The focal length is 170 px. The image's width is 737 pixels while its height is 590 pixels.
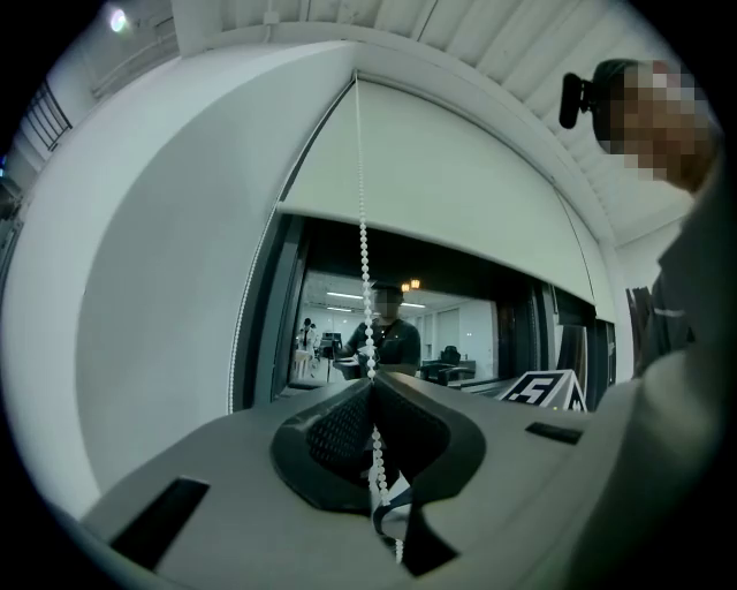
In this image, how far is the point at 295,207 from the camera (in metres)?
0.292

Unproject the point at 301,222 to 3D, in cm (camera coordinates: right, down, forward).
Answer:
(-14.9, -15.5, 35.4)

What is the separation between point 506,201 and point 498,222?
6.20 inches

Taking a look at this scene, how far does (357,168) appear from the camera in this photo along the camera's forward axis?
0.350 metres

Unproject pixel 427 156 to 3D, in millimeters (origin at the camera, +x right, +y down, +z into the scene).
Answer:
(176, -410, 424)

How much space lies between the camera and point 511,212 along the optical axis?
449 millimetres

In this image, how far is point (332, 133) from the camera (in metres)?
0.375

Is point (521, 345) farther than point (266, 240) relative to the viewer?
Yes

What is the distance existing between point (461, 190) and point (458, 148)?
11.20 inches

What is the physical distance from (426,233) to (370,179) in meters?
0.176

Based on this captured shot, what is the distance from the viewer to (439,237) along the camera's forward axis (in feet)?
1.132

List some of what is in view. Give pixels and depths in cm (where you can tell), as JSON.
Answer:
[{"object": "roller blind", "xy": [437, 197], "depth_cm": 37.6}, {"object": "bead chain", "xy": [364, 265]}]

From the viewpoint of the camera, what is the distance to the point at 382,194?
0.342 meters

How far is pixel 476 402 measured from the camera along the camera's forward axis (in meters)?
0.059

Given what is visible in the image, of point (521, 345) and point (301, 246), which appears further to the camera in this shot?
point (521, 345)

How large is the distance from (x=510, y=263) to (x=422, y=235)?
271 millimetres

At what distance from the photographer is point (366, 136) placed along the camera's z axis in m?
0.402

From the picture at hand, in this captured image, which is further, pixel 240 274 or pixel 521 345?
pixel 521 345
